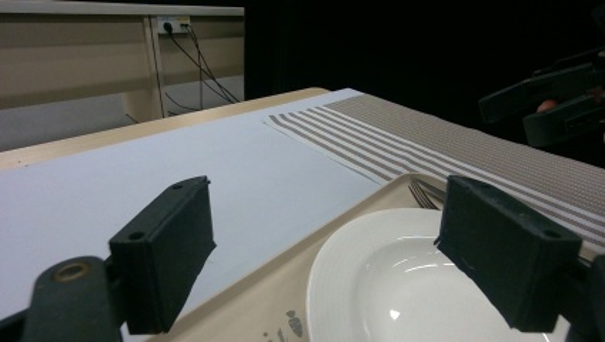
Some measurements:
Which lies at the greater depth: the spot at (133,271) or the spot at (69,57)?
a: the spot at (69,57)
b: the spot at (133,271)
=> a: the spot at (69,57)
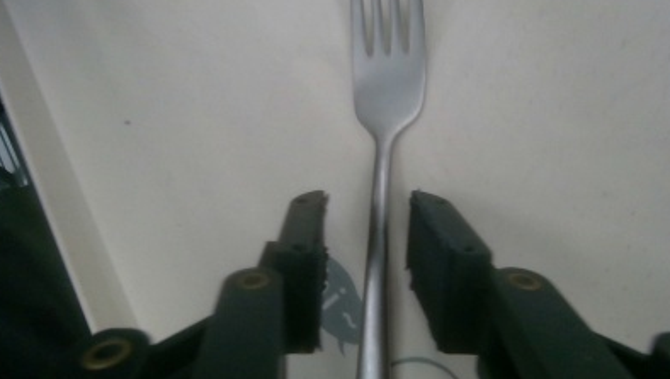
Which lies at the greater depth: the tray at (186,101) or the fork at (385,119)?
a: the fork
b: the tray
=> b: the tray
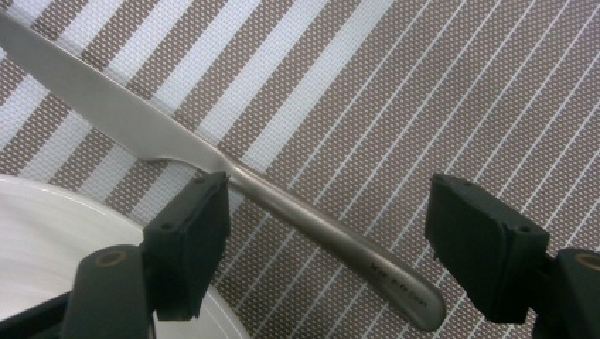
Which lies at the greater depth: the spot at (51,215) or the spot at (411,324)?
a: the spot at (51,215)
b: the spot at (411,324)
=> b: the spot at (411,324)
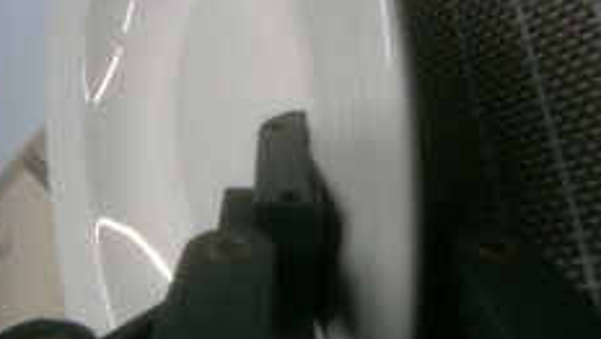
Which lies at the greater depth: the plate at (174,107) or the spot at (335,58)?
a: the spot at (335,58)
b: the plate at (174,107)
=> b: the plate at (174,107)
